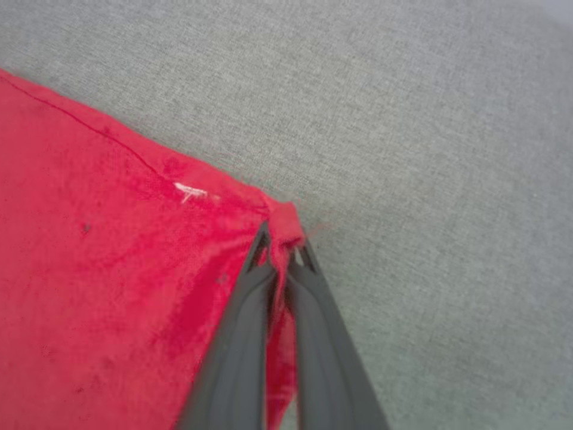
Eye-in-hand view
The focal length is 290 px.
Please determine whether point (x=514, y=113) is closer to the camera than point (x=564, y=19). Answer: yep
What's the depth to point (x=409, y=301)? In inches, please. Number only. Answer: 5.6
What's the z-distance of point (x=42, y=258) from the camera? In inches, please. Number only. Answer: 5.0
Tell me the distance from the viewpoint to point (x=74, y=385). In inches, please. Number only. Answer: 4.7
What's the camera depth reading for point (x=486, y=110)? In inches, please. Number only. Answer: 6.6
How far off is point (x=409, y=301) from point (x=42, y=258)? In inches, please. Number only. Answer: 6.7
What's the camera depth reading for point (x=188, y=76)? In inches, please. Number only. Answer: 6.0
